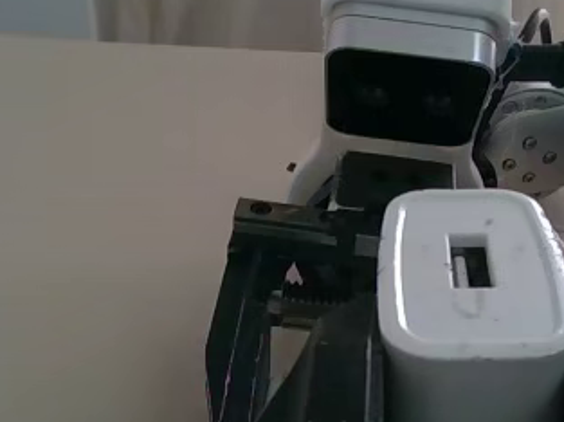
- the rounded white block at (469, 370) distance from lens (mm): 73
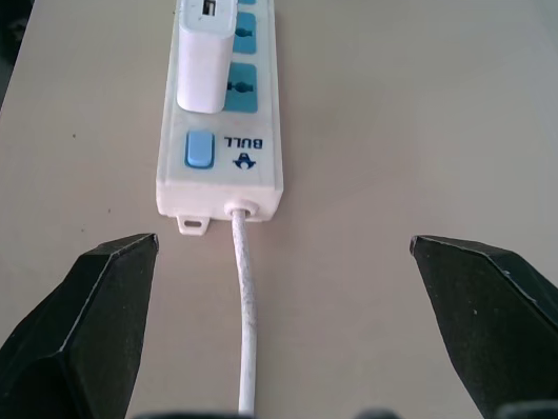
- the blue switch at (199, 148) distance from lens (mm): 180
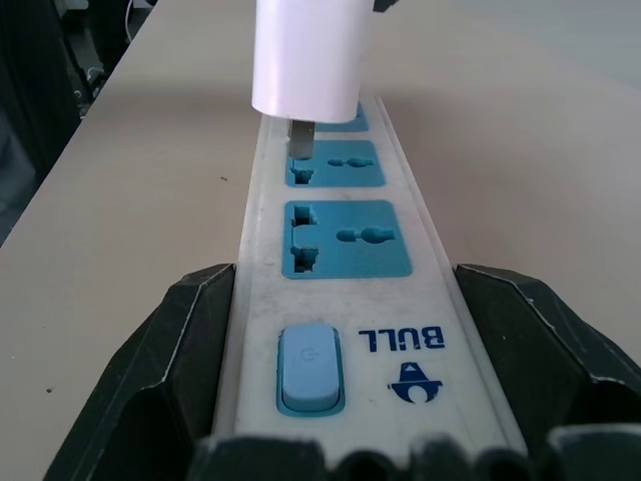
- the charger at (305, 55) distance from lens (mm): 84
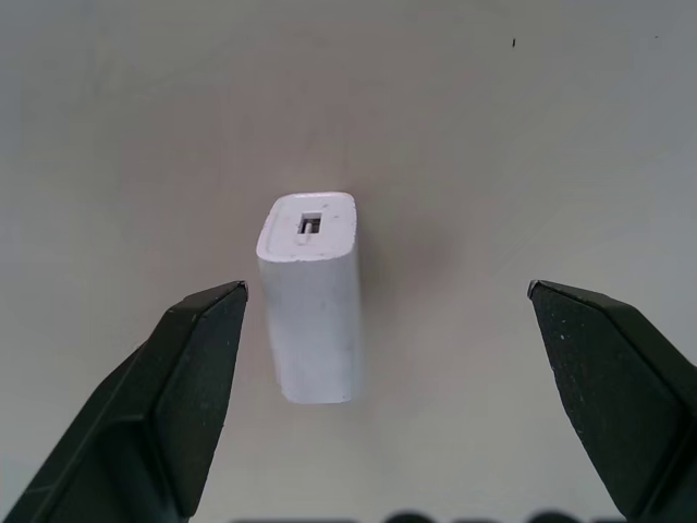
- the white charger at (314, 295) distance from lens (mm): 101
